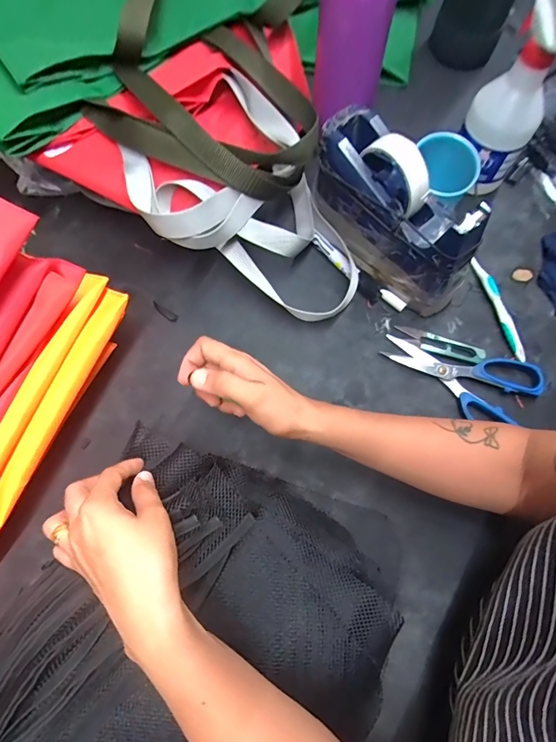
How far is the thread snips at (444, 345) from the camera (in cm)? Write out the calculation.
Opposite edges: (391, 329), (486, 357)
Physical size ≈ 11.4 cm
Size in the image = √((486 - 391)² + (357 - 329)²) = 99 px
Focal length ≈ 380 px
Depth = focal length × physical size / size in the image = 380 × 11.4 / 99 = 43.8 cm
